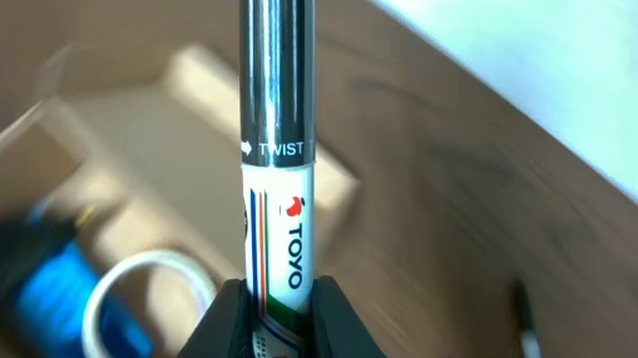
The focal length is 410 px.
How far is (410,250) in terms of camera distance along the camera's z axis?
38.1 centimetres

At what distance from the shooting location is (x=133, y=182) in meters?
0.337

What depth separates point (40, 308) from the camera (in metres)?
0.276

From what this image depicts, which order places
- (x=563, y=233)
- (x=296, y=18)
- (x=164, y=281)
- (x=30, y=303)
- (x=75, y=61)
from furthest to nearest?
(x=563, y=233) → (x=75, y=61) → (x=164, y=281) → (x=30, y=303) → (x=296, y=18)

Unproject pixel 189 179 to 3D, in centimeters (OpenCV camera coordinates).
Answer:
(-11.3, 0.1, 34.9)

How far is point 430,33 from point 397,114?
0.105 meters

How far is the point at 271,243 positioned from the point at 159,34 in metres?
0.371

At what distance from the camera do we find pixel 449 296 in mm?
377

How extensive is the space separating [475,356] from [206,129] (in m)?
0.309

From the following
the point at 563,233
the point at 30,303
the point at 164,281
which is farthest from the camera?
the point at 563,233

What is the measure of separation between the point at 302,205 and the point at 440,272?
0.334 m

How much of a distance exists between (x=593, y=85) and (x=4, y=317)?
52.0 cm

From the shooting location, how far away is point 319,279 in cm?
9.0

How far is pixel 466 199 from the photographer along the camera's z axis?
0.408 m

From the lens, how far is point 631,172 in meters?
0.432

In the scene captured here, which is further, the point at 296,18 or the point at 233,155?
the point at 233,155

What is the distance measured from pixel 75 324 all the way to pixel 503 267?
364mm

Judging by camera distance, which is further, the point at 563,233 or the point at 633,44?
the point at 563,233

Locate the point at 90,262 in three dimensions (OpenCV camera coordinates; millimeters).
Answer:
(-183, 67, 313)

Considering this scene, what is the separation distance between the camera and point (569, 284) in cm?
40.8

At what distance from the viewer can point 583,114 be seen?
41.3 cm

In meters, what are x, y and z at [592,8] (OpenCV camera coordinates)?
(0.217, -0.137, 0.335)
